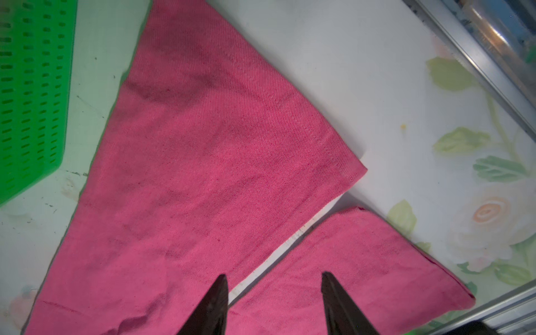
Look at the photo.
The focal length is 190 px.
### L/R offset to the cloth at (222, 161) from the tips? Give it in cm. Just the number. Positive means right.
-4.8

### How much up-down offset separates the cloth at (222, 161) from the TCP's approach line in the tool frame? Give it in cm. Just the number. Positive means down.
-1.3

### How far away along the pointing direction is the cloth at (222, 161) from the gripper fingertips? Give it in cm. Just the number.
10.9

